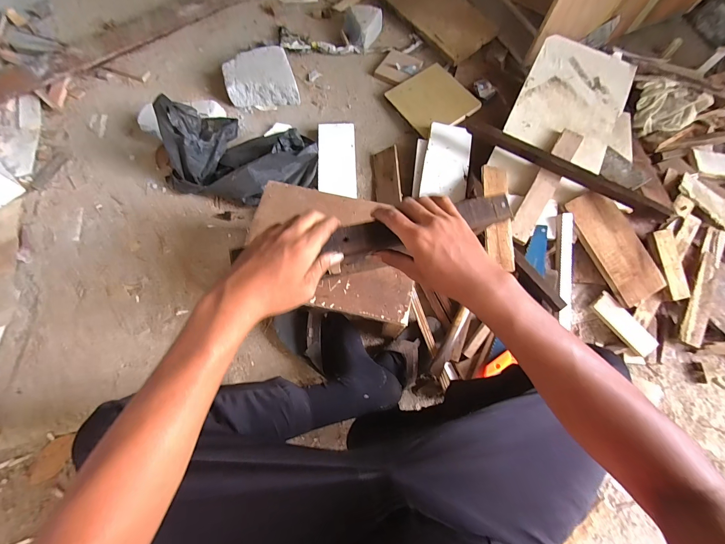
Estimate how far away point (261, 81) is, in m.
0.931
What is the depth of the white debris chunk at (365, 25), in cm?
104.2
